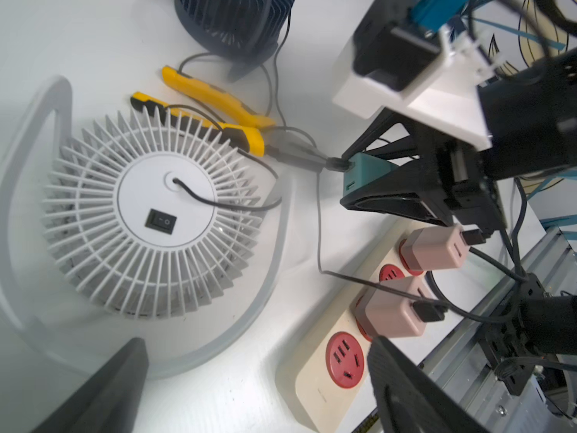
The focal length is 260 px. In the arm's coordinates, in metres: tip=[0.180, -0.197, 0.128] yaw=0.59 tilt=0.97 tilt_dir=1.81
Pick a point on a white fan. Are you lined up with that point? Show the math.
White fan: pixel (163, 225)
Going straight down, the gripper lands at: (186, 335)
Error right in the picture ~ -0.033 m
Error up in the picture ~ 0.055 m
Picture right, in the arm's axes = (cos(yaw), sin(yaw)) = (cos(0.59), sin(0.59)) = (0.831, 0.556)
Picture up, in the arm's axes = (-sin(yaw), cos(yaw)) = (-0.556, 0.831)
Move = error right * picture right + error up * picture up = -0.033 * (0.831, 0.556) + 0.055 * (-0.556, 0.831) = (-0.058, 0.027) m
Target = tip + move = (0.180, -0.197) + (-0.058, 0.027) = (0.122, -0.170) m
Distance to move = sqrt((-0.058)**2 + 0.027**2) = 0.064 m
Lined up (within 0.02 m)? 0.064 >= 0.02, so no
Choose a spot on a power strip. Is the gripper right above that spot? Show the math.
Power strip: pixel (312, 382)
Going straight down, the gripper lands at: (186, 335)
Error right in the picture ~ 0.088 m
Error up in the picture ~ -0.030 m
Picture right, in the arm's axes = (cos(yaw), sin(yaw)) = (cos(0.59), sin(0.59)) = (0.831, 0.556)
Picture up, in the arm's axes = (-sin(yaw), cos(yaw)) = (-0.556, 0.831)
Move = error right * picture right + error up * picture up = 0.088 * (0.831, 0.556) + (-0.030) * (-0.556, 0.831) = (0.090, 0.024) m
Target = tip + move = (0.180, -0.197) + (0.090, 0.024) = (0.270, -0.173) m
Distance to move = sqrt(0.090**2 + 0.024**2) = 0.093 m
Lined up (within 0.02 m)? 0.093 >= 0.02, so no
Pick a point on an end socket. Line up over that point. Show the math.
End socket: pixel (346, 361)
Going straight down, the gripper lands at: (186, 335)
Error right in the picture ~ 0.120 m
Error up in the picture ~ -0.019 m
Picture right, in the arm's axes = (cos(yaw), sin(yaw)) = (cos(0.59), sin(0.59)) = (0.831, 0.556)
Picture up, in the arm's axes = (-sin(yaw), cos(yaw)) = (-0.556, 0.831)
Move = error right * picture right + error up * picture up = 0.120 * (0.831, 0.556) + (-0.019) * (-0.556, 0.831) = (0.110, 0.051) m
Target = tip + move = (0.180, -0.197) + (0.110, 0.051) = (0.290, -0.146) m
Distance to move = sqrt(0.110**2 + 0.051**2) = 0.121 m
Already lined up (within 0.02 m)? 0.121 >= 0.02, so no
